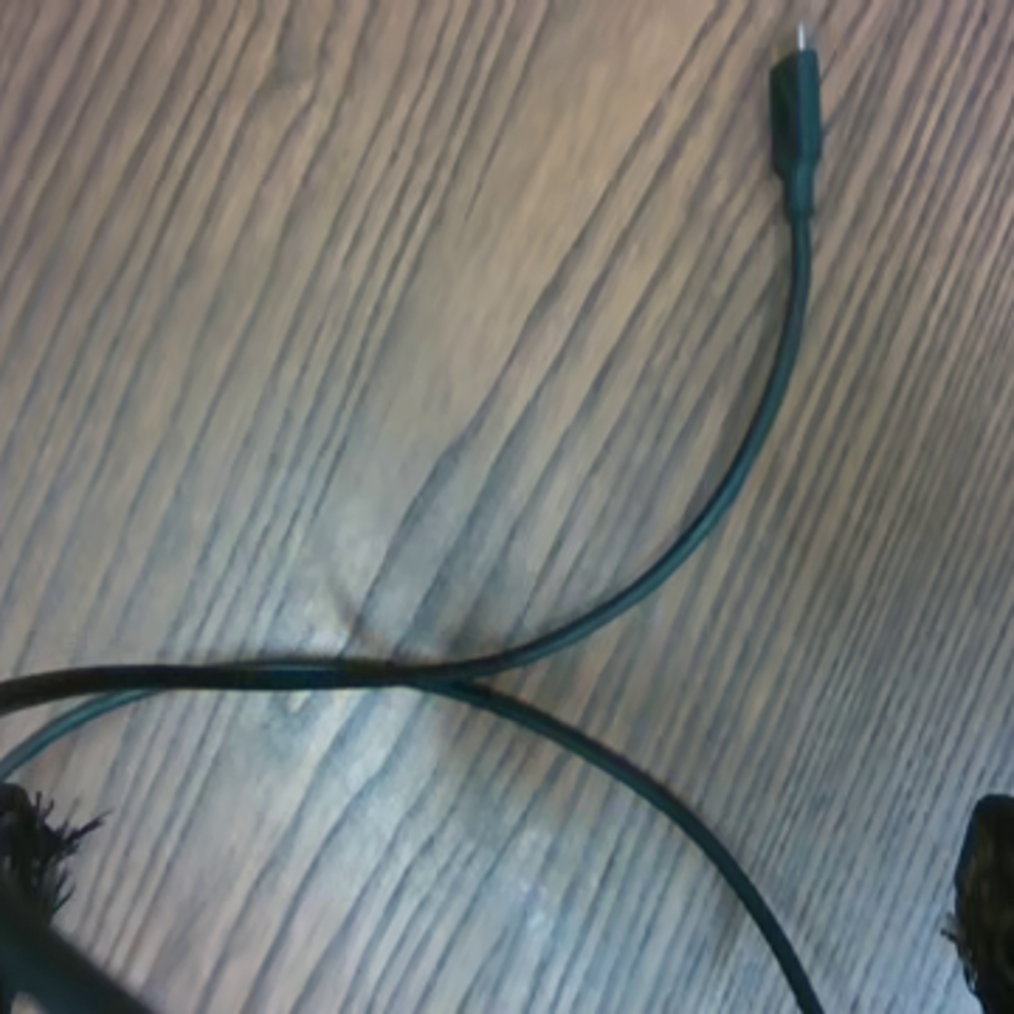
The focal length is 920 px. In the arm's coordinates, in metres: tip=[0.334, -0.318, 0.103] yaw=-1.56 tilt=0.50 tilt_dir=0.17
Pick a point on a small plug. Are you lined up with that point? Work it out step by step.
Small plug: at (798, 69)
Where the gripper would land: (565, 690)
Gap right in the image: about 0.053 m
Gap up in the image: about 0.139 m
Image right, in the arm's axes = (cos(yaw), sin(yaw)) = (cos(-1.56), sin(-1.56)) = (0.011, -1.000)
Image up, in the arm's axes = (-sin(yaw), cos(yaw)) = (1.000, 0.011)
Move = gap right * image right + gap up * image up = 0.053 * (0.011, -1.000) + 0.139 * (1.000, 0.011) = (0.140, -0.051) m
Goal = tip + move = (0.334, -0.318) + (0.140, -0.051) = (0.474, -0.369) m
Distance to move = sqrt(0.140^2 + (-0.051)^2) = 0.149 m
Lined up (within 0.02 m)? 0.149 >= 0.02, so no
